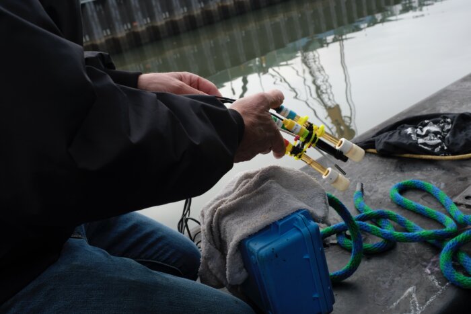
I'm trying to tell which is farther from the camera, the gray folded towel located at (251, 216) or the surface at (76, 144). Answer in a sentence.
It's the gray folded towel located at (251, 216).
Depth check: which is nearer the camera, the surface at (275, 195) or the surface at (13, 198)? Tell me briefly.
Should be the surface at (13, 198).
Camera-to-surface at (97, 76) range? Tell me briefly.
Looks like 118.6 cm.
I want to know how far the surface at (76, 144) is from the gray folded towel located at (251, 216). Tell me briefly.
Approximately 45.4 cm.
